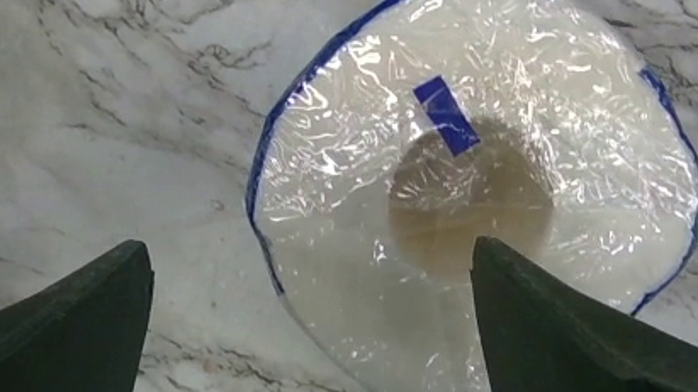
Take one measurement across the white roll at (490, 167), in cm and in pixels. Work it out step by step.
Real span: about 10.3 cm
Endpoints: (284, 298), (646, 69)
Span in pixels = sqrt((646 - 284)^2 + (298 - 69)^2) = 428 px
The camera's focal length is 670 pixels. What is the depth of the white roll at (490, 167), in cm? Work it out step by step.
Distance from the camera = focal length * real span / span in pixels = 670 * 10.3 / 428 = 16.1 cm
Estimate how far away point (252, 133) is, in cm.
27.5
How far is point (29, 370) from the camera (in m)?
0.090
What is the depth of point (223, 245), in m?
0.278
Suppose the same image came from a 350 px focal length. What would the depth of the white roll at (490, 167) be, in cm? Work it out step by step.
Distance from the camera = focal length * real span / span in pixels = 350 * 10.3 / 428 = 8.4 cm
